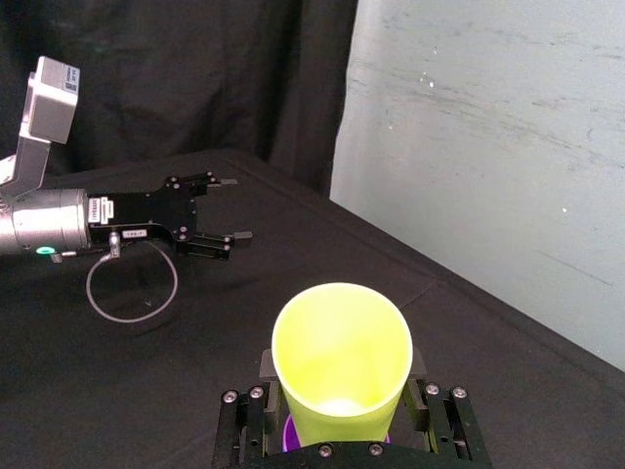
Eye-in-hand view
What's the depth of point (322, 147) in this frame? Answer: About 0.855 metres from the camera.
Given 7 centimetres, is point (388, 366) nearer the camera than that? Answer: no
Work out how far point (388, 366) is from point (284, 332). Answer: Somewhere around 0.051 metres.
